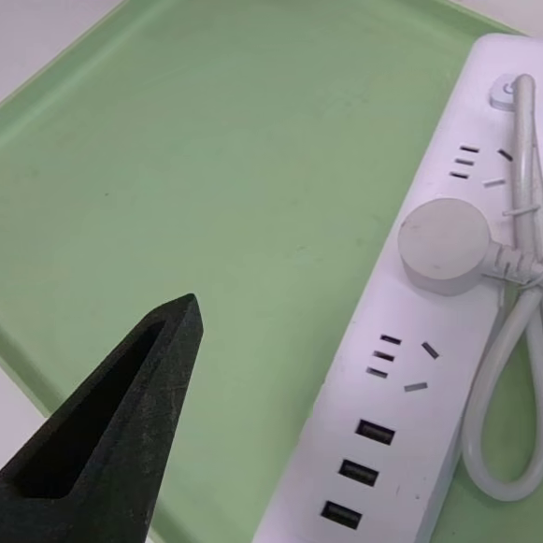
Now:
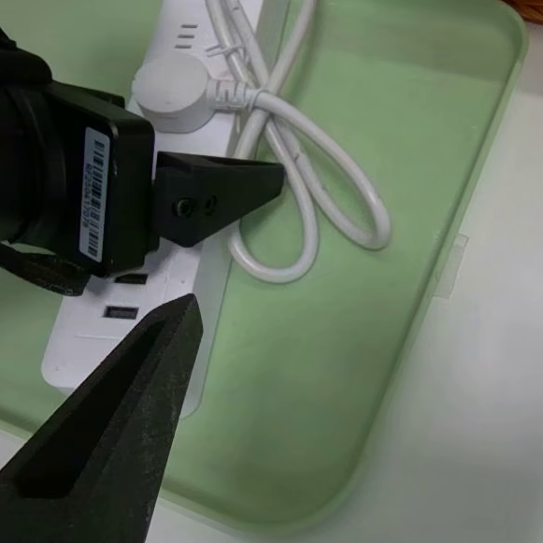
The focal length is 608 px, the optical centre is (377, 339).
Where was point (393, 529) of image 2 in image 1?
out of view
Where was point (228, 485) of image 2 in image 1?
out of view
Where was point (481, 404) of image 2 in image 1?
out of view
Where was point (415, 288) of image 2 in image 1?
out of view
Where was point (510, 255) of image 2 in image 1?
out of view
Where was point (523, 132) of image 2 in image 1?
out of view
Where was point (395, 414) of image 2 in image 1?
out of view
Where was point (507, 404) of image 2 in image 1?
out of view
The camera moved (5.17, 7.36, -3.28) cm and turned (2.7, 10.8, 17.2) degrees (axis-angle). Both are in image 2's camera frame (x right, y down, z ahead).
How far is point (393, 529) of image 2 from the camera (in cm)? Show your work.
Same point in image 1: out of view, so can't triangulate
Estimated depth ≈ 20.8 cm
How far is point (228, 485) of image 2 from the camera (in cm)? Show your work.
Same point in image 1: out of view, so can't triangulate
Estimated depth ≈ 21.9 cm
